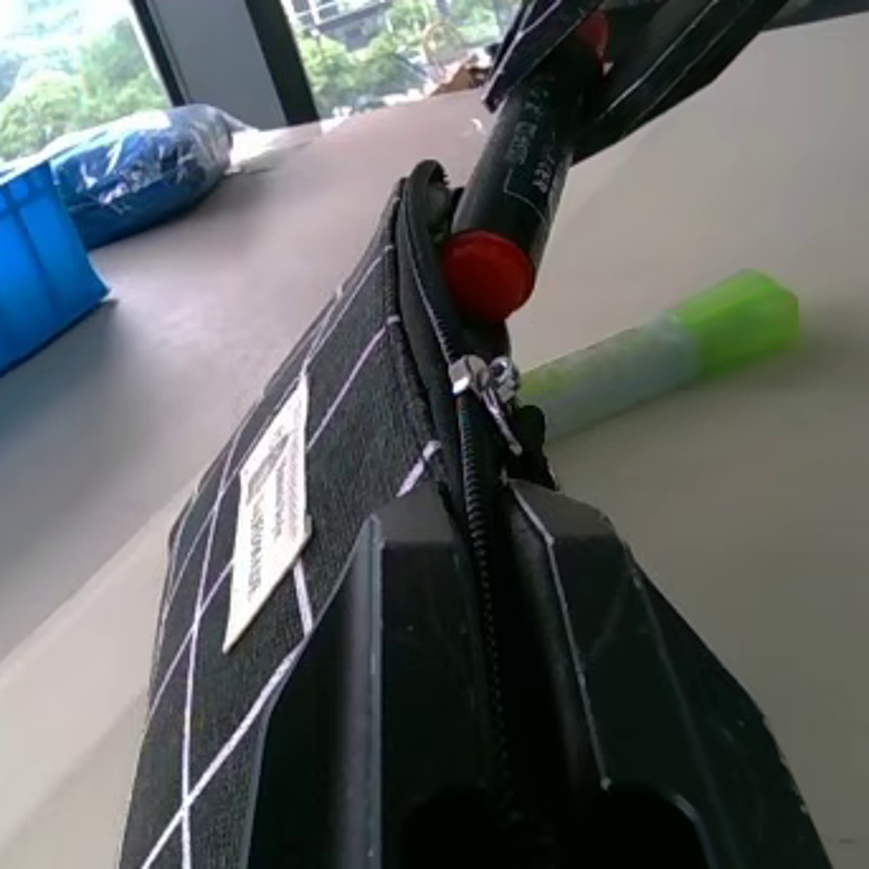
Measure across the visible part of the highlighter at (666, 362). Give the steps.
Physical size ≈ 2.0 cm
Edge pixels: (648, 323), (678, 388)
Apparent size = √((678 - 648)² + (388 - 323)²) = 72 px
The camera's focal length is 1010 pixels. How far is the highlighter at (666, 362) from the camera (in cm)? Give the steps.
Distance from the camera = focal length · physical size / apparent size = 1010 · 2.0 / 72 = 28.1 cm
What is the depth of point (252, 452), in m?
0.191
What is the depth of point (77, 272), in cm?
53.8
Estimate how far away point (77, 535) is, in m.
0.333
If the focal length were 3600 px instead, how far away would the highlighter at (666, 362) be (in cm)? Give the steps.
Distance from the camera = focal length · physical size / apparent size = 3600 · 2.0 / 72 = 100.0 cm
